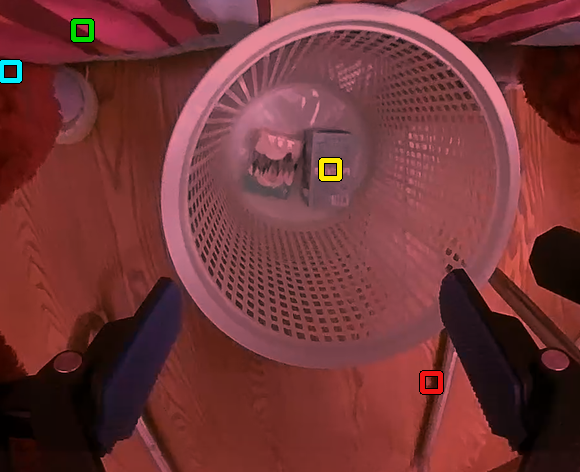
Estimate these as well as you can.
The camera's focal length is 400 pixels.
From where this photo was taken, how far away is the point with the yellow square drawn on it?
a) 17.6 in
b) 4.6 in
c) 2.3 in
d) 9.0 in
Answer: a) 17.6 in
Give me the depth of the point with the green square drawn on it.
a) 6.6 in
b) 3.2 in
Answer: a) 6.6 in
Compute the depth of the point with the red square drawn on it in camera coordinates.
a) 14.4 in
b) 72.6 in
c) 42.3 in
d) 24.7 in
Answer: d) 24.7 in
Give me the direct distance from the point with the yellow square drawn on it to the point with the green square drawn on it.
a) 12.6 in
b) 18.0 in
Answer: a) 12.6 in
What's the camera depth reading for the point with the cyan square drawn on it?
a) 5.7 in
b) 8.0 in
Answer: b) 8.0 in
